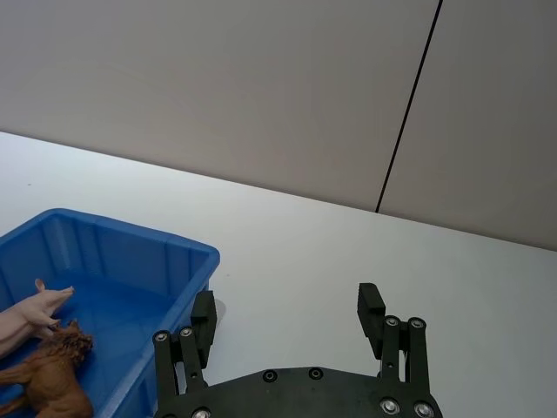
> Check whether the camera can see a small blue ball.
no
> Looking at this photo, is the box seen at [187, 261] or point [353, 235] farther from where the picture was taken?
point [353, 235]
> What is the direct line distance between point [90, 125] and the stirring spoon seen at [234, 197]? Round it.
This photo doesn't show any stirring spoon.
